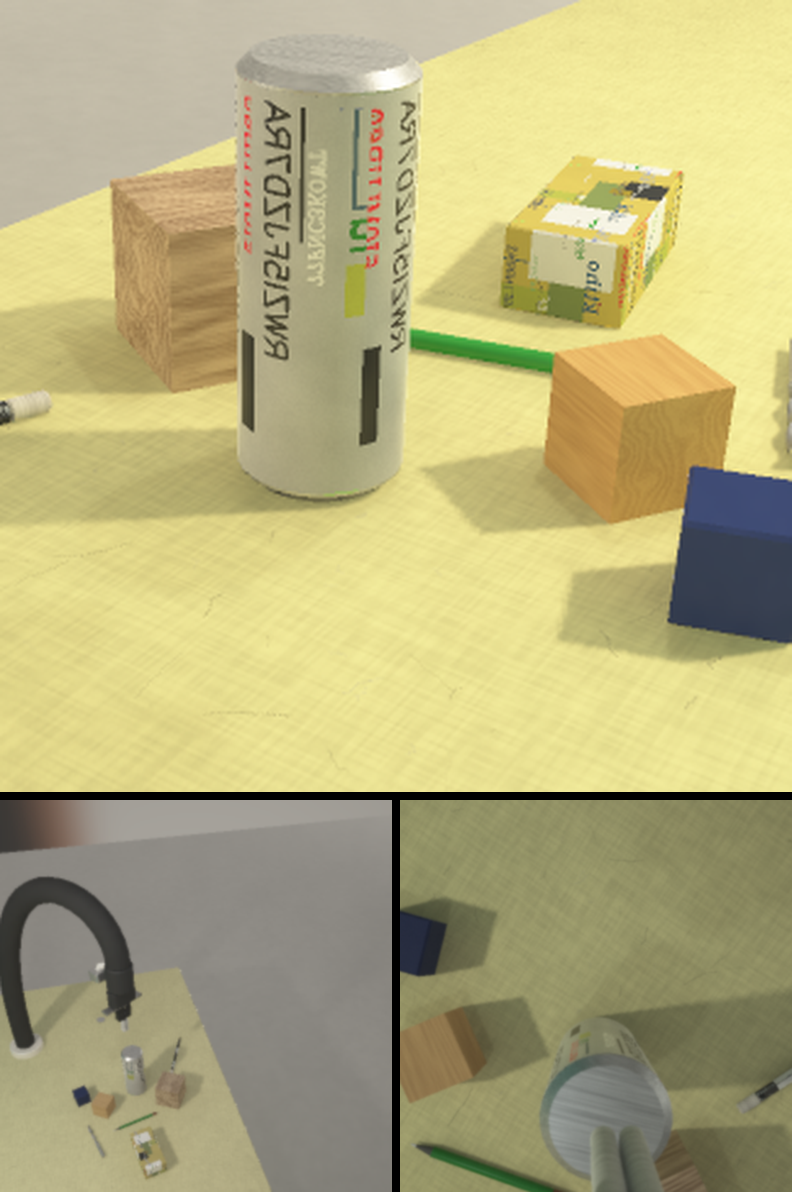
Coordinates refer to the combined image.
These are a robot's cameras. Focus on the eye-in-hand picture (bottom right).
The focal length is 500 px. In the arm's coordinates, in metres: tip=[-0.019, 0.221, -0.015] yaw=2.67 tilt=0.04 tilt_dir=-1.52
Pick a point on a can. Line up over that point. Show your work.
Can: at (601, 1094)
Going straight down, the gripper lands at: (607, 1089)
Gap right in the image: about -0.002 m
Gap up in the image: about -0.002 m
Image right, in the arm's axes = (cos(yaw), sin(yaw)) = (cos(2.67), sin(2.67)) = (-0.891, 0.454)
Image up, in the arm's axes = (-sin(yaw), cos(yaw)) = (-0.454, -0.891)
Move = gap right * image right + gap up * image up = -0.002 * (-0.891, 0.454) + (-0.002) * (-0.454, -0.891) = (0.003, 0.001) m
Goal = tip + move = (-0.019, 0.221) + (0.003, 0.001) = (-0.016, 0.222) m
Length of the move = sqrt(0.003^2 + 0.001^2) = 0.003 m
Lined up before moving (within 0.02 m)? 0.003 < 0.02, so yes
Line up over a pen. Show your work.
Pen: at (490, 1171)
Going straight down, the gripper lands at: (607, 1089)
Gap right in the image: about -0.071 m
Gap up in the image: about -0.089 m
Image right, in the arm's axes = (cos(yaw), sin(yaw)) = (cos(2.67), sin(2.67)) = (-0.891, 0.454)
Image up, in the arm's axes = (-sin(yaw), cos(yaw)) = (-0.454, -0.891)
Move = gap right * image right + gap up * image up = -0.071 * (-0.891, 0.454) + (-0.089) * (-0.454, -0.891) = (0.104, 0.047) m
Goal = tip + move = (-0.019, 0.221) + (0.104, 0.047) = (0.085, 0.268) m
Length of the move = sqrt(0.104^2 + 0.047^2) = 0.114 m
Lined up before moving (within 0.02 m)? 0.114 >= 0.02, so no
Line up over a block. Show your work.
Block: at (435, 1054)
Going straight down, the gripper lands at: (607, 1089)
Gap right in the image: about -0.095 m
Gap up in the image: about -0.003 m
Image right, in the arm's axes = (cos(yaw), sin(yaw)) = (cos(2.67), sin(2.67)) = (-0.891, 0.454)
Image up, in the arm's axes = (-sin(yaw), cos(yaw)) = (-0.454, -0.891)
Move = gap right * image right + gap up * image up = -0.095 * (-0.891, 0.454) + (-0.003) * (-0.454, -0.891) = (0.086, -0.040) m
Goal = tip + move = (-0.019, 0.221) + (0.086, -0.040) = (0.067, 0.181) m
Length of the move = sqrt(0.086^2 + (-0.040)^2) = 0.095 m
Lined up before moving (within 0.02 m)? 0.095 >= 0.02, so no
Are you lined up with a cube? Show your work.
Cube: at (403, 942)
Going straight down, the gripper lands at: (607, 1089)
Gap right in the image: about -0.111 m
Gap up in the image: about 0.060 m
Image right, in the arm's axes = (cos(yaw), sin(yaw)) = (cos(2.67), sin(2.67)) = (-0.891, 0.454)
Image up, in the arm's axes = (-sin(yaw), cos(yaw)) = (-0.454, -0.891)
Move = gap right * image right + gap up * image up = -0.111 * (-0.891, 0.454) + 0.060 * (-0.454, -0.891) = (0.072, -0.104) m
Goal = tip + move = (-0.019, 0.221) + (0.072, -0.104) = (0.053, 0.117) m
Length of the move = sqrt(0.072^2 + (-0.104)^2) = 0.126 m
Lined up (within 0.02 m)? 0.126 >= 0.02, so no
